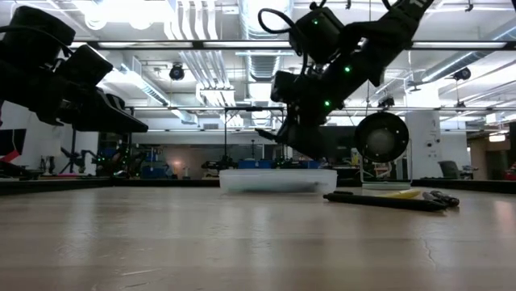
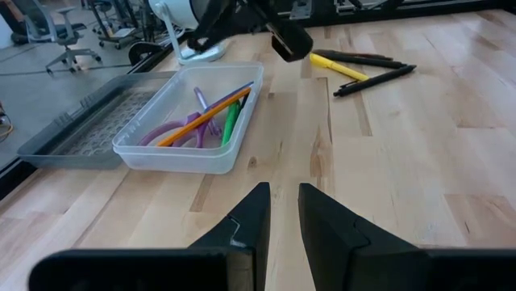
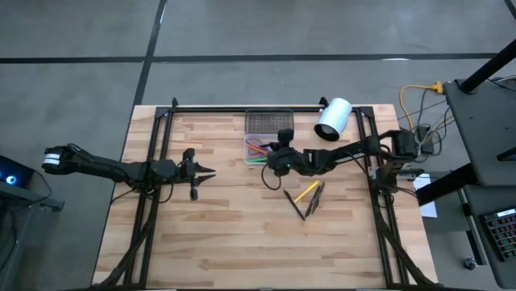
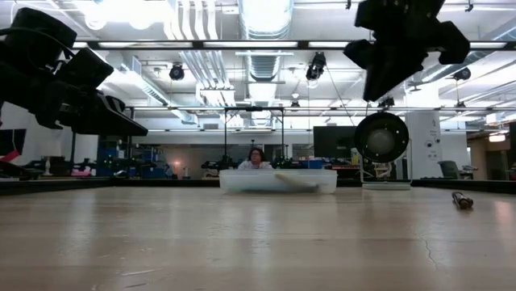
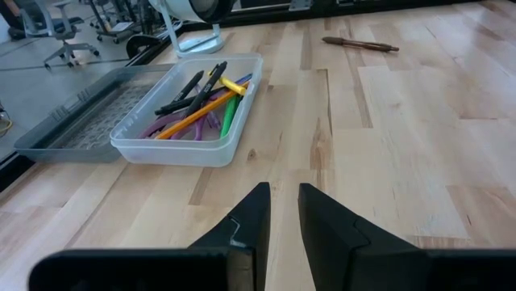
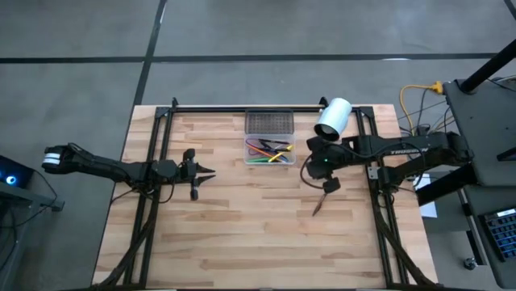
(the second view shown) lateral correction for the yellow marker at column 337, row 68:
Right
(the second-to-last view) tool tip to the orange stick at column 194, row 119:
22 cm
